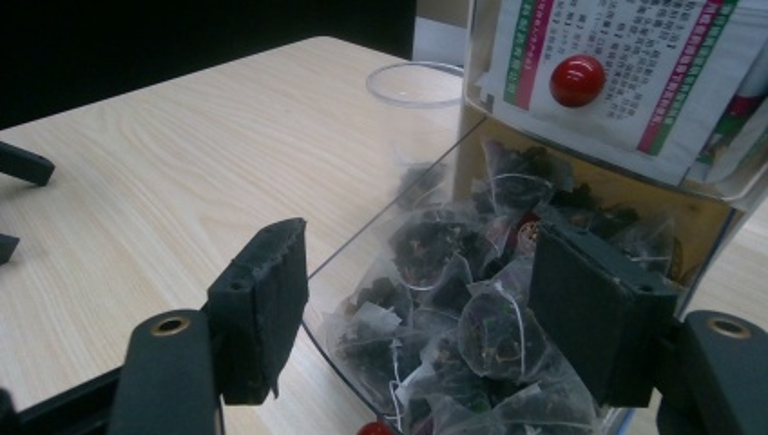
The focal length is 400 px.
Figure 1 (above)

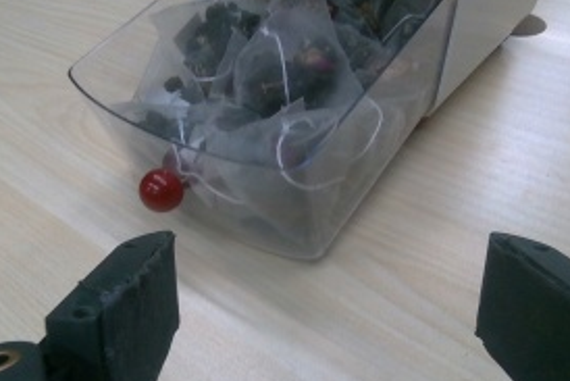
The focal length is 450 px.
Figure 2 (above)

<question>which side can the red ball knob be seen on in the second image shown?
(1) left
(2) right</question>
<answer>1</answer>
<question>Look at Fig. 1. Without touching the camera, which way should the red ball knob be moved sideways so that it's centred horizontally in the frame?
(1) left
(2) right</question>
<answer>1</answer>
